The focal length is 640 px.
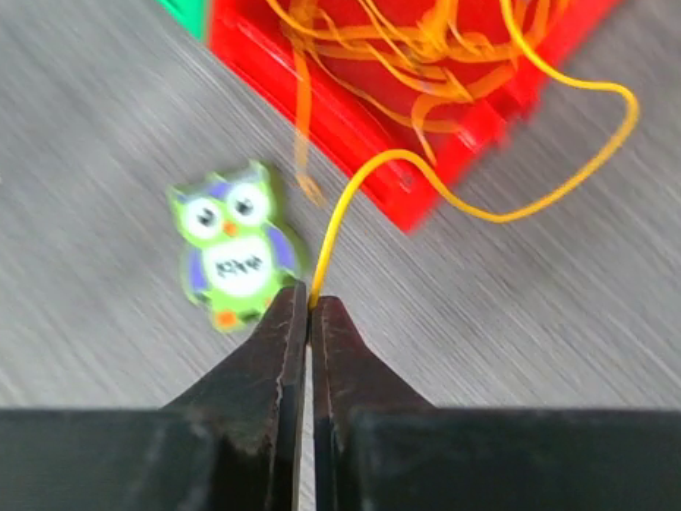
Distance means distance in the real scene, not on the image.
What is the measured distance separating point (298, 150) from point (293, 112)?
39 millimetres

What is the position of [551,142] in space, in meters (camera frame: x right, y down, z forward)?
(0.089, -0.048, 0.267)

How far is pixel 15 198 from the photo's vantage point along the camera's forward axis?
0.33 meters

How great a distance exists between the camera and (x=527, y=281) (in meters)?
0.27

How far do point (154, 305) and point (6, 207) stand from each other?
102mm

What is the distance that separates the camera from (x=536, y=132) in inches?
10.56

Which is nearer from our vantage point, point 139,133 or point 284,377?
point 284,377

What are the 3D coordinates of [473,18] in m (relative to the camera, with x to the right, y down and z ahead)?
(0.056, -0.101, 0.267)

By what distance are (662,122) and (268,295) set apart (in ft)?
0.59

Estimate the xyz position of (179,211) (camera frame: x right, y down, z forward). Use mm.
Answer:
(-74, -20, 289)

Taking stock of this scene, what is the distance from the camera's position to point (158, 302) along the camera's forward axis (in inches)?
12.37

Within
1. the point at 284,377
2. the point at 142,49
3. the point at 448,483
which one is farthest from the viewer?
the point at 142,49

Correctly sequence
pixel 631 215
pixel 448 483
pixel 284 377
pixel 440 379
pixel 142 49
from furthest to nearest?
pixel 142 49, pixel 440 379, pixel 631 215, pixel 284 377, pixel 448 483

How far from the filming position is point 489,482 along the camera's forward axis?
0.108ft

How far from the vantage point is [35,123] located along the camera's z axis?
32.6cm

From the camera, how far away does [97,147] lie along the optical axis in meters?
0.32

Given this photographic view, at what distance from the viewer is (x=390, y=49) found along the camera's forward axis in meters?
0.28

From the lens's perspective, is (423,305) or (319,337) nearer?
(319,337)

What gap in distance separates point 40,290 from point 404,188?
0.21m

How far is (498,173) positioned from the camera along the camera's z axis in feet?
0.90

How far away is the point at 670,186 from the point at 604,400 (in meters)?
0.09

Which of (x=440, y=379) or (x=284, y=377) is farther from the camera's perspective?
(x=440, y=379)

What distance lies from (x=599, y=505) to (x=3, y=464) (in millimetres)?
30
